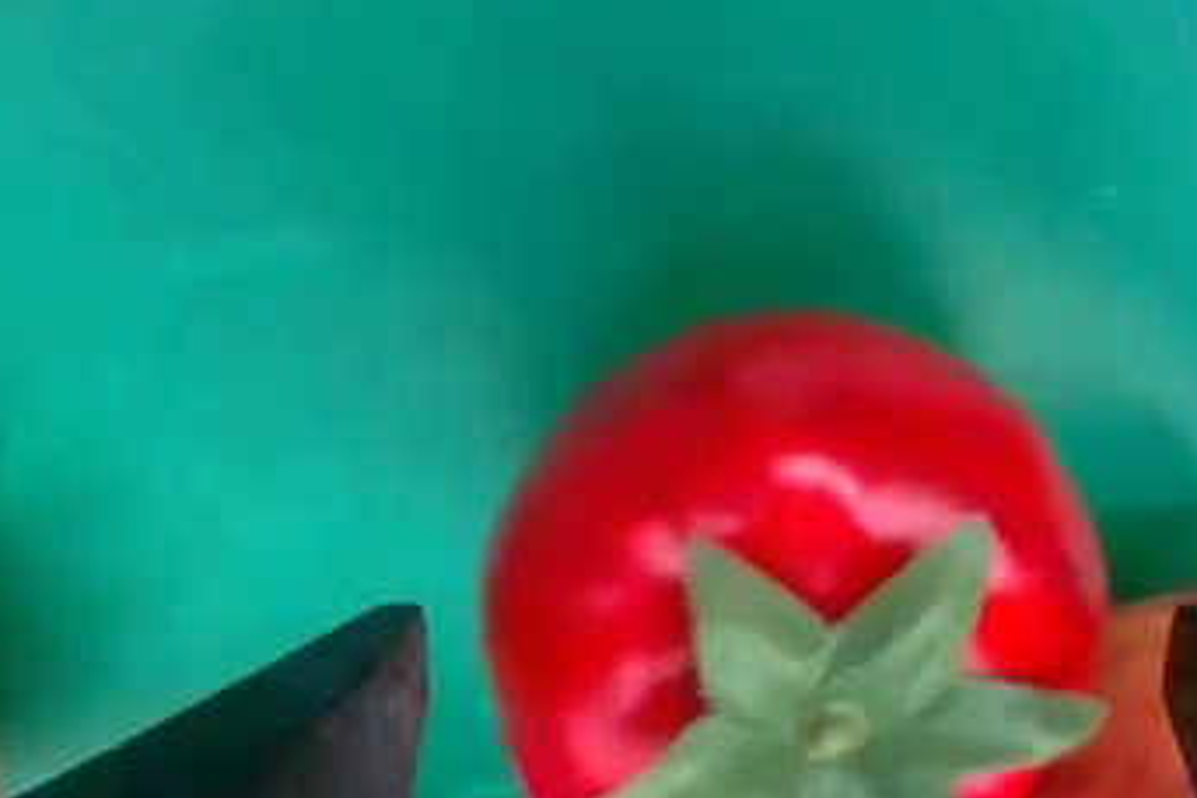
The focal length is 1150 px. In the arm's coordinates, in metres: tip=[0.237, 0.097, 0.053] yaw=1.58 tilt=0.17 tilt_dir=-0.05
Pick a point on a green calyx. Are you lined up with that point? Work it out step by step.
Green calyx: at (831, 726)
Going straight down, the gripper lands at: (820, 585)
Error right in the image ≈ 0.002 m
Error up in the image ≈ -0.014 m
Image right, in the arm's axes = (cos(yaw), sin(yaw)) = (cos(1.58), sin(1.58)) = (-0.009, 1.000)
Image up, in the arm's axes = (-sin(yaw), cos(yaw)) = (-1.000, -0.009)
Move = error right × image right + error up × image up = 0.002 × (-0.009, 1.000) + (-0.014) × (-1.000, -0.009) = (0.014, 0.002) m
Goal = tip + move = (0.237, 0.097) + (0.014, 0.002) = (0.251, 0.099) m
Distance to move = √(0.014² + 0.002²) = 0.014 m
Lined up (within 0.02 m)? 0.014 < 0.02, so yes
